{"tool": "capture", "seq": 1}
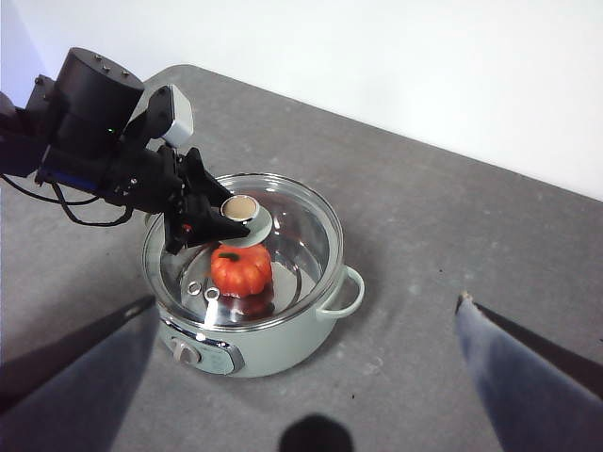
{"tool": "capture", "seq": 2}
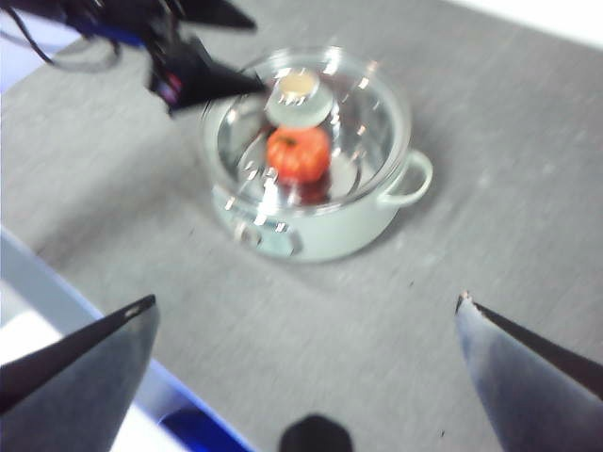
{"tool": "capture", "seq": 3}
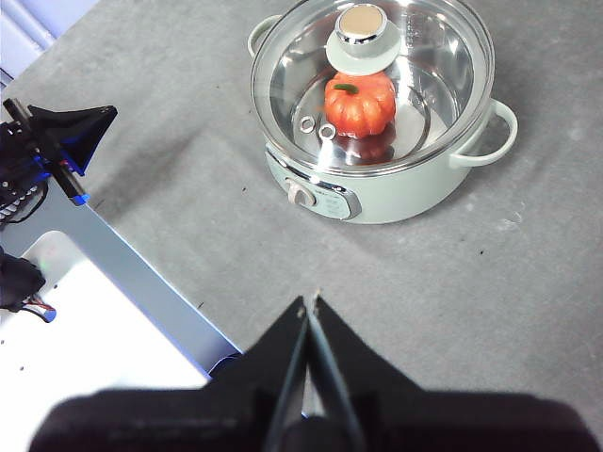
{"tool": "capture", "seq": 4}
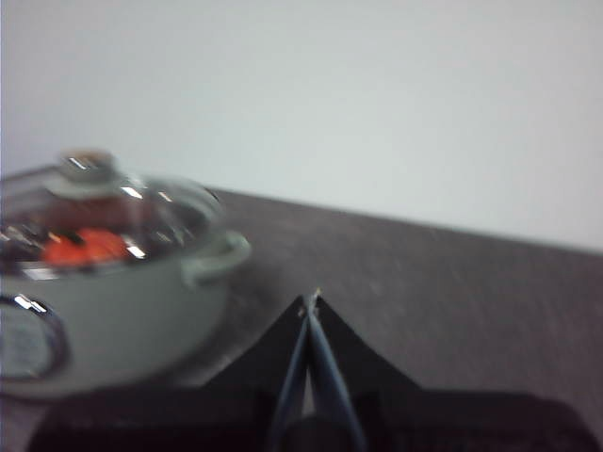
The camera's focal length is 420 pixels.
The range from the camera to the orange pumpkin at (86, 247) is 40.2 centimeters.
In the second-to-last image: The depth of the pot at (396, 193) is 41.4 centimeters.
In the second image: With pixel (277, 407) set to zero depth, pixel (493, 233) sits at 8.0 centimeters.
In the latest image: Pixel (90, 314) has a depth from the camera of 31.8 centimeters.
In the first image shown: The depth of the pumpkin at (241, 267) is 52.8 centimeters.
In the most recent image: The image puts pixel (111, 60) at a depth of 90.1 centimeters.
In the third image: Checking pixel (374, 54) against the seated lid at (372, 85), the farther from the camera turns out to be the seated lid at (372, 85).
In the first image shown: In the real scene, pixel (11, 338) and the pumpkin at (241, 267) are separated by 33.9 centimeters, point to point.
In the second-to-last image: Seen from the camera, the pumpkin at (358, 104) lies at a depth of 44.8 centimeters.
